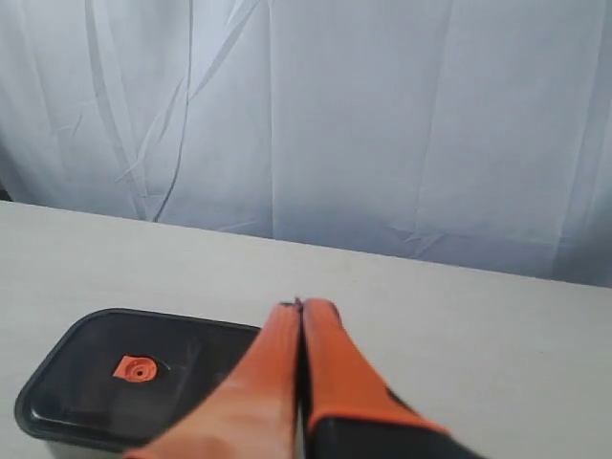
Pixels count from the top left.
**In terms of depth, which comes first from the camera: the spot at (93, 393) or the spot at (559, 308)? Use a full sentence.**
Looking at the spot at (93, 393) and the spot at (559, 308), what sits nearer the lens is the spot at (93, 393).

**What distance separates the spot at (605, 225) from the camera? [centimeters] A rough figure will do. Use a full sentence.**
From where the picture was taken, the spot at (605, 225) is about 73 centimeters away.

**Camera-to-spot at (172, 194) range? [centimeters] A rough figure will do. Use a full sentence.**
From where the picture was taken, the spot at (172, 194) is about 86 centimeters away.

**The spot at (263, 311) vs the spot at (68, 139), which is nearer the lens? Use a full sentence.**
Between the spot at (263, 311) and the spot at (68, 139), the one more in the foreground is the spot at (263, 311).

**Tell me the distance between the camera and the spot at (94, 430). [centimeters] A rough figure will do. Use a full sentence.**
The z-distance from the camera to the spot at (94, 430) is 39 centimeters.

